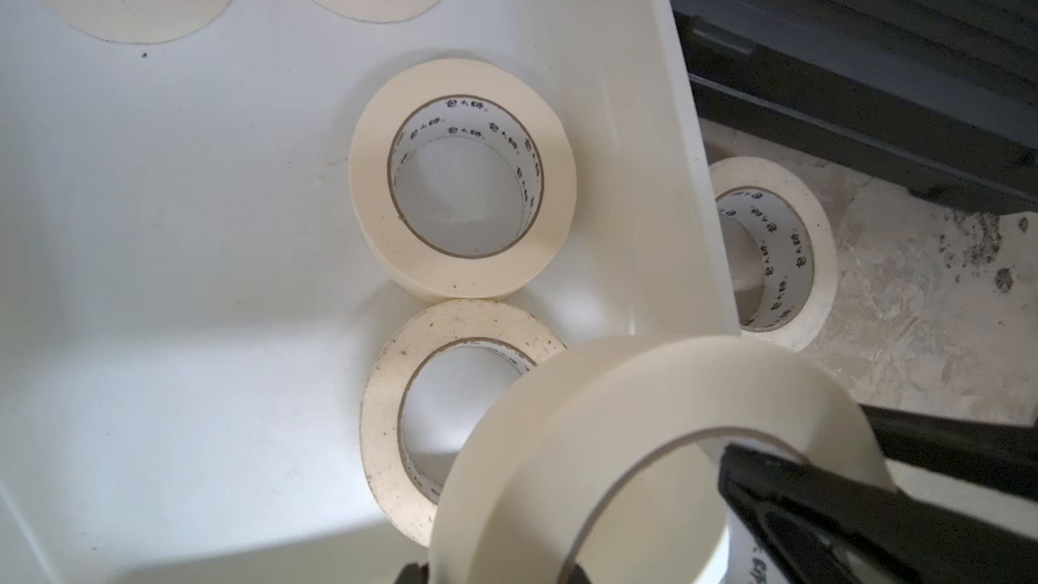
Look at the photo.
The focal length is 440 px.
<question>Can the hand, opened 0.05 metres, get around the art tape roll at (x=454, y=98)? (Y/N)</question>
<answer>N.</answer>
